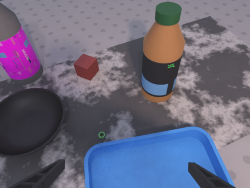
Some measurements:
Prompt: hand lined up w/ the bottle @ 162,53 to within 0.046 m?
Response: No.

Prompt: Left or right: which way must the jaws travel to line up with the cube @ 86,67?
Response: Left.

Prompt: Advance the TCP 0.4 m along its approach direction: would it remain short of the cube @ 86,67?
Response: No.

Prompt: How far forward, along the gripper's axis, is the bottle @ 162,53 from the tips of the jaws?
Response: 10.4 cm.

